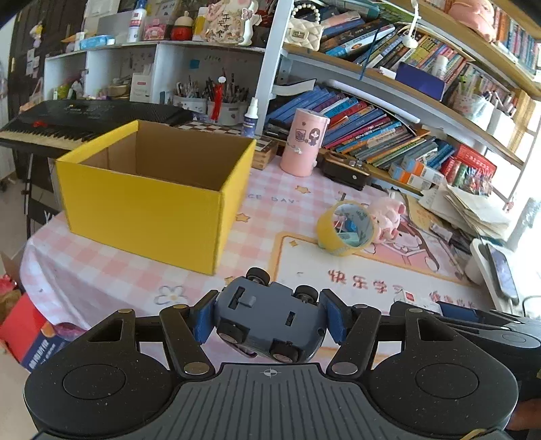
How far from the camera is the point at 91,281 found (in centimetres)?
24.8

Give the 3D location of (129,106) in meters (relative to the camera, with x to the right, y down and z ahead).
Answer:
(-0.493, -0.440, 0.692)

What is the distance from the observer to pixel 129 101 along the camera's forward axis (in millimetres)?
778

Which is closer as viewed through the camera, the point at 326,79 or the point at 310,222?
the point at 310,222

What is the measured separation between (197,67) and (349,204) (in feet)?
2.99

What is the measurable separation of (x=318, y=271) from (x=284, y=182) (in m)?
0.28

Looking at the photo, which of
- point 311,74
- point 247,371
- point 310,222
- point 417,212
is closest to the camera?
point 247,371

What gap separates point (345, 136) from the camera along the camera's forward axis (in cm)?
74.1

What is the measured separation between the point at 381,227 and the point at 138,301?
40.4 cm

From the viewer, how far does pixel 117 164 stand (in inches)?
14.92

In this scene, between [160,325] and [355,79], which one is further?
[355,79]

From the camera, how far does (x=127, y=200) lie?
250 mm

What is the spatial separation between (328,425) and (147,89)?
1030 millimetres

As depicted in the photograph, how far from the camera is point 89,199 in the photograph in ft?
0.84

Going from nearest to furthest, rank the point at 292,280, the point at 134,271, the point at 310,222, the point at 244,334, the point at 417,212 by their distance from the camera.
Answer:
the point at 244,334 < the point at 134,271 < the point at 292,280 < the point at 310,222 < the point at 417,212

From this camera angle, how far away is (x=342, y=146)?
0.76 m

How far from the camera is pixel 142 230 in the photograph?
27.3 centimetres

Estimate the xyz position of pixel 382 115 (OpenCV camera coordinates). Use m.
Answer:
(0.348, -0.370, 0.673)

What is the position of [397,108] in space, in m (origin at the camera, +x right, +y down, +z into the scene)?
(0.381, -0.380, 0.631)

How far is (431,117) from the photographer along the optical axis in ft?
2.31

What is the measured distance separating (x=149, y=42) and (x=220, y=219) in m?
0.84

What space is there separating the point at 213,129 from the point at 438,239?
679mm

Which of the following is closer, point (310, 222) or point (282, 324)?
point (282, 324)
